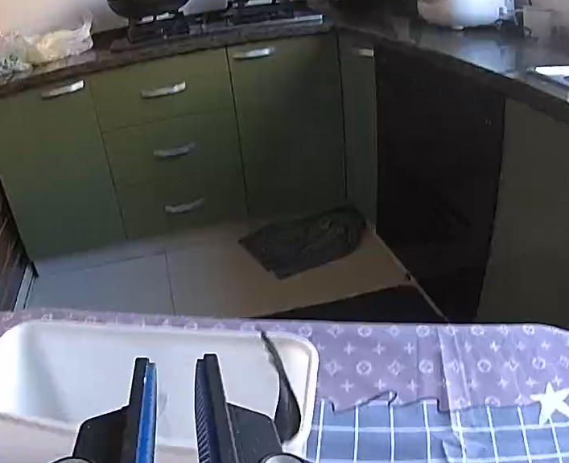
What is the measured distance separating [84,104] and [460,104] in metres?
1.17

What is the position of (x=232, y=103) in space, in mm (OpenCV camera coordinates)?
(-170, -442, 1674)

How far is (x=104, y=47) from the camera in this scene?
1628mm

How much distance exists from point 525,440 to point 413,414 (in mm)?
92

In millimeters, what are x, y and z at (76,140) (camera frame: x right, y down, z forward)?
(-701, -321, 1572)

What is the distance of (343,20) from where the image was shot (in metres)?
1.62

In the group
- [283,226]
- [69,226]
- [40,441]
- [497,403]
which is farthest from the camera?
[283,226]

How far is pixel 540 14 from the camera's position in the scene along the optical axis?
1276mm

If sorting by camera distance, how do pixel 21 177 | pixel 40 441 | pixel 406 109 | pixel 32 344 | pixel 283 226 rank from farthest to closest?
pixel 283 226
pixel 21 177
pixel 406 109
pixel 32 344
pixel 40 441

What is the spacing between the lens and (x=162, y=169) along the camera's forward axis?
172.2 centimetres

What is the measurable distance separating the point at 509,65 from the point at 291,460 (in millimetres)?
1071

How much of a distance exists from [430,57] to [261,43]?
678 millimetres

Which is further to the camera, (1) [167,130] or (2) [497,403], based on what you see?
(1) [167,130]

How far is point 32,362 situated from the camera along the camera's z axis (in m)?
0.20

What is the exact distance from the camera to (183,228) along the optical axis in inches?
73.57

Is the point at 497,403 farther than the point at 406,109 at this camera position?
No

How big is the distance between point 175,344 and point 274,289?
57.99 inches

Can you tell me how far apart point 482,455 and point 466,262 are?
96.7cm

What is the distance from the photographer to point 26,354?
0.663ft

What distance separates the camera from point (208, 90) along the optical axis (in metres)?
1.63

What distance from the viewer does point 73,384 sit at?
0.20 metres

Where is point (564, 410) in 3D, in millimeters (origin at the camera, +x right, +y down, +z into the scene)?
(228, 131, 327)
